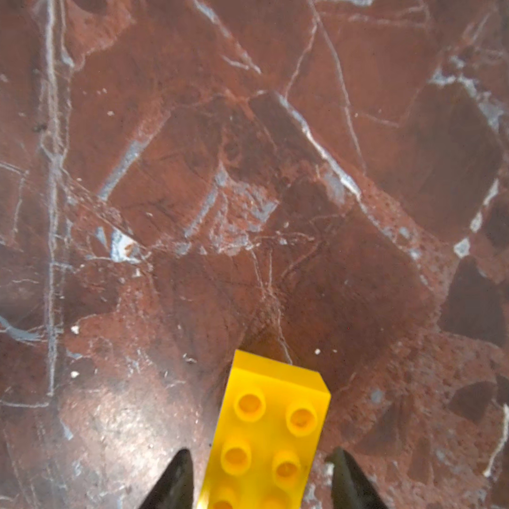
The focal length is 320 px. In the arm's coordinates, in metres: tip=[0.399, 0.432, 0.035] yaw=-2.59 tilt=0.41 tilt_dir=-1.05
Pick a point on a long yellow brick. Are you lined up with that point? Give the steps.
Long yellow brick: pixel (269, 461)
Going straight down, the gripper lands at: (262, 460)
Error right in the picture ≈ 0.002 m
Error up in the picture ≈ -0.001 m
Picture right, in the arm's axes = (cos(yaw), sin(yaw)) = (cos(-2.59), sin(-2.59)) = (-0.852, -0.524)
Picture up, in the arm's axes = (-sin(yaw), cos(yaw)) = (0.524, -0.852)
Move = error right × picture right + error up × picture up = 0.002 × (-0.852, -0.524) + (-0.001) × (0.524, -0.852) = (-0.002, 0.000) m
Target = tip + move = (0.399, 0.432) + (-0.002, 0.000) = (0.397, 0.432) m
Distance to move = √((-0.002)² + 0.000²) = 0.002 m
Lined up (within 0.02 m)? 0.002 < 0.02, so yes
